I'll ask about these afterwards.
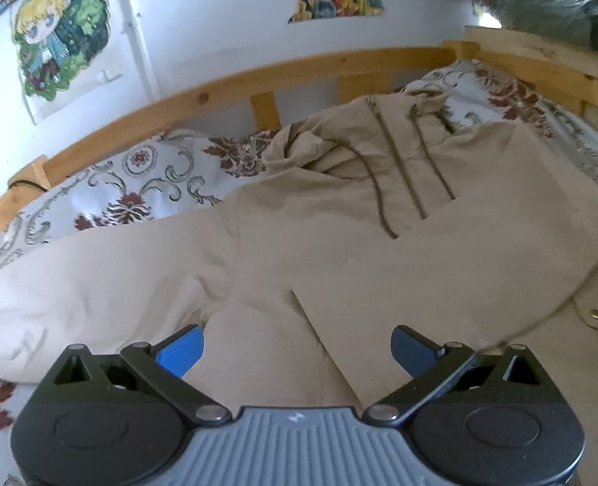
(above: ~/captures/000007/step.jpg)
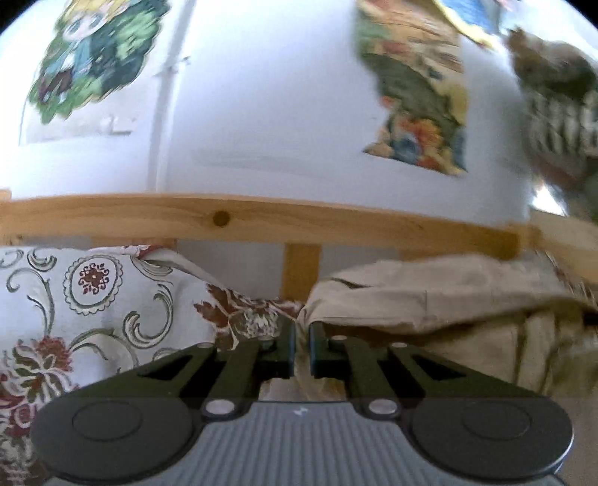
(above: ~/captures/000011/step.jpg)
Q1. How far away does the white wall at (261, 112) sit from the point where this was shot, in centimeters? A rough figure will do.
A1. 37 centimetres

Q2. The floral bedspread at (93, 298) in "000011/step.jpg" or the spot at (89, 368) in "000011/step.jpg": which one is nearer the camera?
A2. the spot at (89, 368) in "000011/step.jpg"

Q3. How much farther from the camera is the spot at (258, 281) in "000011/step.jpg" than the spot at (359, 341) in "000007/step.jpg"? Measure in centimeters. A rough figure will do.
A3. 13 centimetres

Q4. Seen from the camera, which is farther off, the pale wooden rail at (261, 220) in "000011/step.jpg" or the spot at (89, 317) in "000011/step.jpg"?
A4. the pale wooden rail at (261, 220) in "000011/step.jpg"

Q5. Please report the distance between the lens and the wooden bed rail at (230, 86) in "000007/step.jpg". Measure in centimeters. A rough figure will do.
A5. 50 centimetres

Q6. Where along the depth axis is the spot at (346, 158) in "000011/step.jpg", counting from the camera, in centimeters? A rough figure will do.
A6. 41 centimetres

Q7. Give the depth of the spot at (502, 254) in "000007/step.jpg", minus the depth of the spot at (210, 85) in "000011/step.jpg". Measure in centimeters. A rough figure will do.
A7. -6 centimetres

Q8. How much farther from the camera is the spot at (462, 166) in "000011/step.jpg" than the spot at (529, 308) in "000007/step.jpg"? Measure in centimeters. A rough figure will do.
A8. 26 centimetres

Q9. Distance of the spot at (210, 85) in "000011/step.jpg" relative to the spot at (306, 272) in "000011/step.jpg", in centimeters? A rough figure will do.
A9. 31 centimetres

